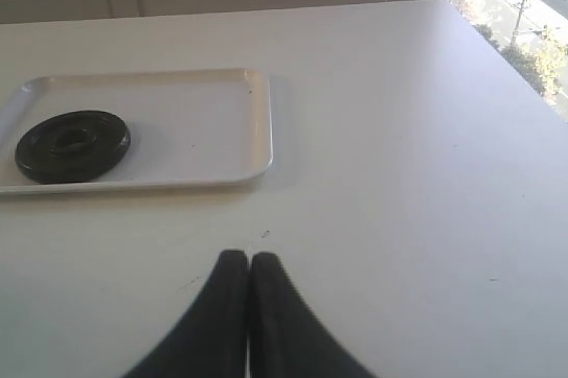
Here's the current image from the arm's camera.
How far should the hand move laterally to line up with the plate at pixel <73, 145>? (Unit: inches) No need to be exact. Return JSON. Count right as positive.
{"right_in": -6}

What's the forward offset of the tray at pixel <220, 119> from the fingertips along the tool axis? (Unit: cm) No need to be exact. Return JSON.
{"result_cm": 35}

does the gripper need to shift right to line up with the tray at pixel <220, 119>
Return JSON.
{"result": false}

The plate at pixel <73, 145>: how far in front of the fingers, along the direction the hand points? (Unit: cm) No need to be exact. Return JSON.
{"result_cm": 30}

